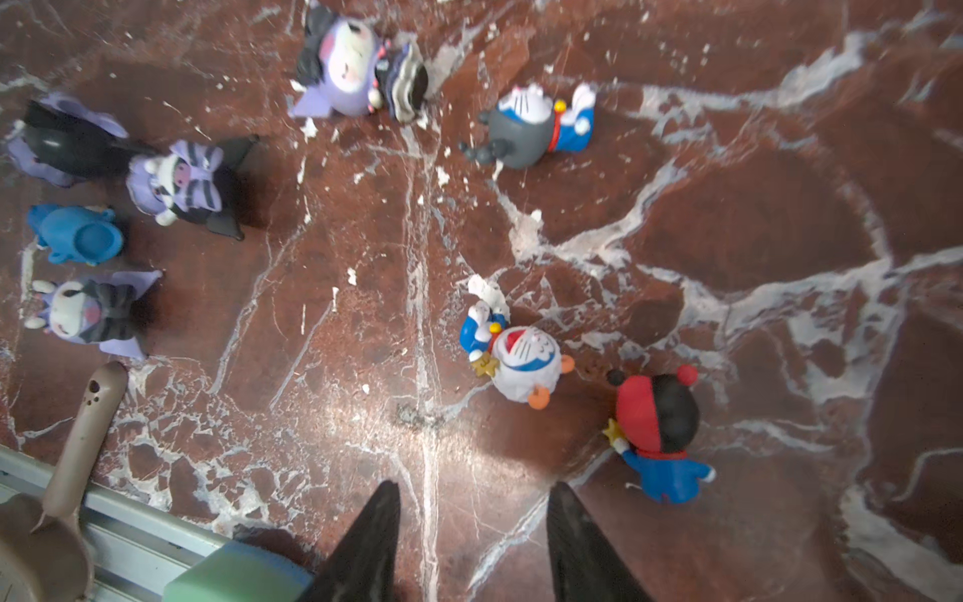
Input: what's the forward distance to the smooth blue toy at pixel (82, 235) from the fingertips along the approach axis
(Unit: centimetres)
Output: 12.8 centimetres.
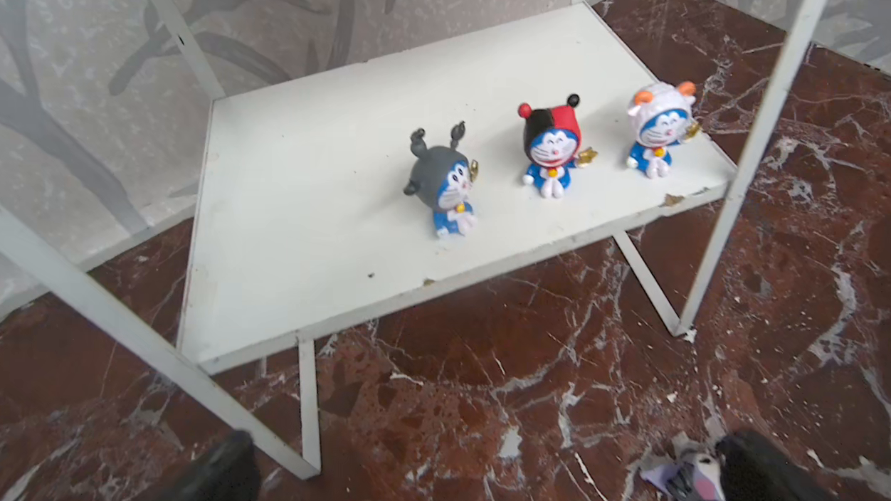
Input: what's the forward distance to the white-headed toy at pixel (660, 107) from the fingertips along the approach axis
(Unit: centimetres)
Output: 16.3 centimetres.
